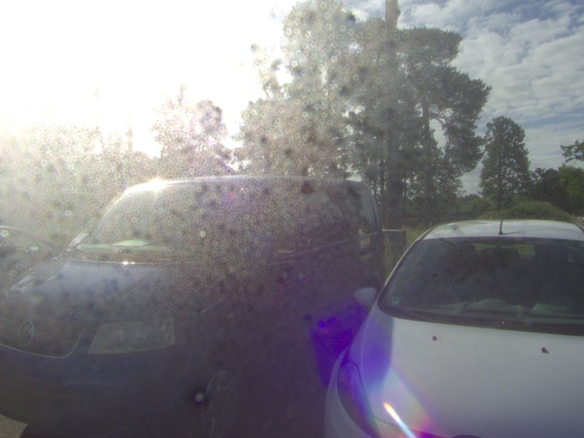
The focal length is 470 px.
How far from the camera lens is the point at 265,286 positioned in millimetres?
3532

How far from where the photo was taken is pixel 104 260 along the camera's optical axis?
10.7 feet

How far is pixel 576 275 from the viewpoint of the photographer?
4362 mm

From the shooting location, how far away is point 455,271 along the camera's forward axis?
4.81 metres

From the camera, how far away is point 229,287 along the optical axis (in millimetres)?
3179

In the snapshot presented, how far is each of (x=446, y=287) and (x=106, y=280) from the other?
9.22 feet

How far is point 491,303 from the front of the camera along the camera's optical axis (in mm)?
3932

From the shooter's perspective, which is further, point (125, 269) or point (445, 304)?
point (445, 304)

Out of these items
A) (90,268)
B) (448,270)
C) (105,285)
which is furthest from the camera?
(448,270)

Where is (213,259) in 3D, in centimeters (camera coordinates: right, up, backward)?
(-54, -27, -316)

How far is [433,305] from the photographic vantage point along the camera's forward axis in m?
4.16

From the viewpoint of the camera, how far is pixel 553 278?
376 cm

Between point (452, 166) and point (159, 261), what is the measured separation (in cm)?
4378

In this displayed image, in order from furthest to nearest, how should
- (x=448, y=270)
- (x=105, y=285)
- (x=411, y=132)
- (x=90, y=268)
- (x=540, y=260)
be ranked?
(x=411, y=132)
(x=448, y=270)
(x=540, y=260)
(x=90, y=268)
(x=105, y=285)

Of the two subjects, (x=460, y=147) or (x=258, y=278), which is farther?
(x=460, y=147)

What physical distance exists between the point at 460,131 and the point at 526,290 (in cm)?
4308

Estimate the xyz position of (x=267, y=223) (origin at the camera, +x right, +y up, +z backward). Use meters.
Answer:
(-0.24, -0.04, -4.42)

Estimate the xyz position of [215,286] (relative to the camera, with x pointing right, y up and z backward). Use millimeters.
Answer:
(-509, -425, -3043)

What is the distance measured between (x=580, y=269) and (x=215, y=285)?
338cm

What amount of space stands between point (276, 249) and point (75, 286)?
4.47ft

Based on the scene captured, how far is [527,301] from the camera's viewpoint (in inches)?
175

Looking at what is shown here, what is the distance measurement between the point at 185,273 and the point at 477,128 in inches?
1850
